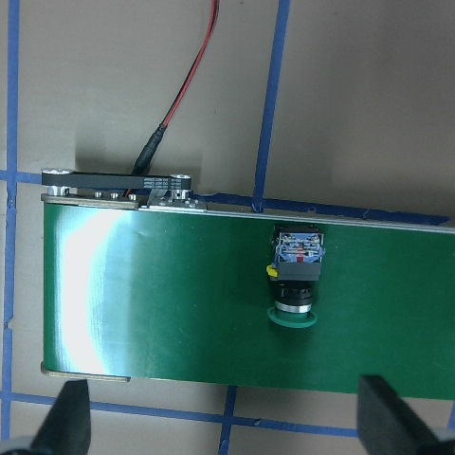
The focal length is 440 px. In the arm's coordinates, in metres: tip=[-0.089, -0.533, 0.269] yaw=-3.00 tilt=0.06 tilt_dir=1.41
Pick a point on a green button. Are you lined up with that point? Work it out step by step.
Green button: pixel (296, 284)
Where the gripper would land: (206, 256)
Error right in the picture ≈ 0.073 m
Error up in the picture ≈ -0.024 m
Picture right, in the arm's axes = (cos(yaw), sin(yaw)) = (cos(-3.00), sin(-3.00)) = (-0.990, -0.141)
Picture up, in the arm's axes = (-sin(yaw), cos(yaw)) = (0.141, -0.990)
Move = error right × picture right + error up × picture up = 0.073 × (-0.990, -0.141) + (-0.024) × (0.141, -0.990) = (-0.076, 0.013) m
Target = tip + move = (-0.089, -0.533) + (-0.076, 0.013) = (-0.165, -0.520) m
Distance to move = √((-0.076)² + 0.013²) = 0.077 m
Lined up (within 0.02 m)? 0.077 ≥ 0.02, so no
